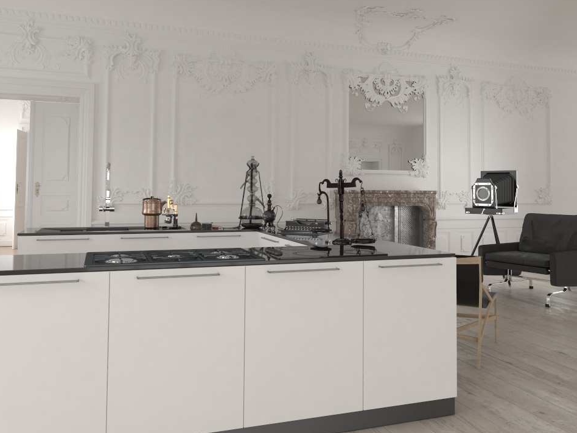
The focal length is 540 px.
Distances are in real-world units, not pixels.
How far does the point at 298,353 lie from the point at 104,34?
5.80m

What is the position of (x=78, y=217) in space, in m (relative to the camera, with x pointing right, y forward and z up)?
(-2.71, 7.00, 0.00)

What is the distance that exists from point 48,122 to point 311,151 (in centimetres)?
372

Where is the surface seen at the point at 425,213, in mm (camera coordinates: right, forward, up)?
(2103, 8284, 50)

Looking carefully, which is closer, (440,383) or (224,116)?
(440,383)

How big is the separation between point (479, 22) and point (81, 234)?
664 cm

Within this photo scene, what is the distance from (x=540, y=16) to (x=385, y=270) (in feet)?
21.6

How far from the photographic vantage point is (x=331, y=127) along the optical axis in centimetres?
810

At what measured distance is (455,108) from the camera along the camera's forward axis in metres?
8.83

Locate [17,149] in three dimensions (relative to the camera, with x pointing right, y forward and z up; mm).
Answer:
(-5460, 10820, 1351)

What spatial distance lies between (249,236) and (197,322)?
2199 mm

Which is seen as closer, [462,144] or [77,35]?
[77,35]

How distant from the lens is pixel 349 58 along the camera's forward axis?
26.7 ft

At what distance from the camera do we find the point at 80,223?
701 cm

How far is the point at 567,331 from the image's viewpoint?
485 cm

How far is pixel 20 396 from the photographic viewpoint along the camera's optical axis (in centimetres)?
233

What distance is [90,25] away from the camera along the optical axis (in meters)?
6.90

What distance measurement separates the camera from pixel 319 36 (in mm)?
7920

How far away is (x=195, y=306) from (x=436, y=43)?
738 centimetres

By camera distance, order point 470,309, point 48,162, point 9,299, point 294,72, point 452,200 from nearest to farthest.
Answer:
point 9,299 < point 470,309 < point 48,162 < point 294,72 < point 452,200

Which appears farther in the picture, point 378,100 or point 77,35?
point 378,100

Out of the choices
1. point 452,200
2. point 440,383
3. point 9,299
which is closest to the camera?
point 9,299

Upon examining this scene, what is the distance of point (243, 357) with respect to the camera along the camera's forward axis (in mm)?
2641
